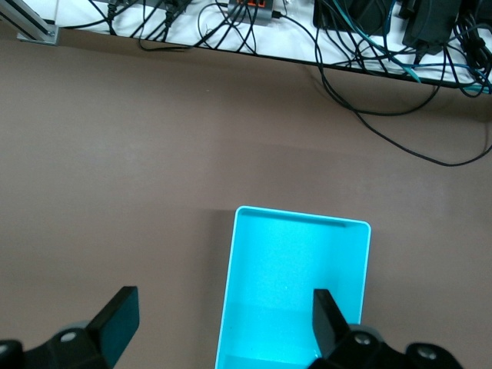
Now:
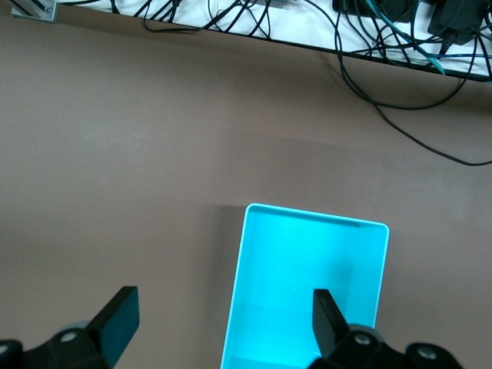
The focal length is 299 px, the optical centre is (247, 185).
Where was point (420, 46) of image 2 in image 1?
[394, 57]
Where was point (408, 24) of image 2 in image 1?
[382, 37]
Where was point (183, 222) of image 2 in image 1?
[178, 227]
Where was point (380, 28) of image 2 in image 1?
[358, 41]
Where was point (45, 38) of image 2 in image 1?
[48, 60]
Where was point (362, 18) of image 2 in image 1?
[340, 33]
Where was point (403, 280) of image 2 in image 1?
[390, 277]
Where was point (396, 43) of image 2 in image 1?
[373, 55]
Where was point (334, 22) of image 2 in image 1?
[314, 37]
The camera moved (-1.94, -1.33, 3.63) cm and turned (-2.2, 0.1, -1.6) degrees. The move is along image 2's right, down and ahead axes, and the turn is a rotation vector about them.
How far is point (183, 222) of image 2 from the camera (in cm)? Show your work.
Match in image 1: (178, 227)
Lens distortion: small
With the camera's turn undone = (178, 227) rotated by (2.2, -0.1, 1.6) degrees = (177, 213)
Shift in y = 213 - 222 = -9 px, too small to triangulate
Depth by eye ≈ 58.2 cm
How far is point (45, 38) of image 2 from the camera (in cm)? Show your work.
Match in image 1: (48, 60)
Lens distortion: small
With the camera's turn undone = (48, 60) rotated by (2.2, -0.1, 1.6) degrees = (48, 40)
Shift in x = 48 - 45 = 3 px, too small to triangulate
Depth by eye ≈ 58.3 cm
